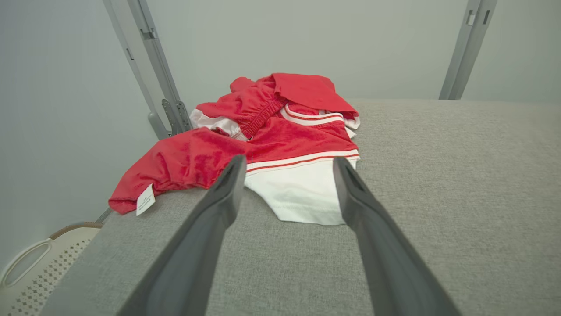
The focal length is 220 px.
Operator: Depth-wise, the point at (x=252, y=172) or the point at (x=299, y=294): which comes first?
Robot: the point at (x=299, y=294)
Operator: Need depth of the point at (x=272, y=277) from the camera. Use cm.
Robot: 18.1 cm
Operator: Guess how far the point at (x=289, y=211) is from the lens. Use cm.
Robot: 22.0 cm
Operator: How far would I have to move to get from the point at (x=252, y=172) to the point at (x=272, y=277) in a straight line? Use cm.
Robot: 11.4 cm
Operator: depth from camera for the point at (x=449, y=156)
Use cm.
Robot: 26.5 cm
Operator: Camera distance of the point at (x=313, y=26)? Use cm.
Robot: 64.6 cm
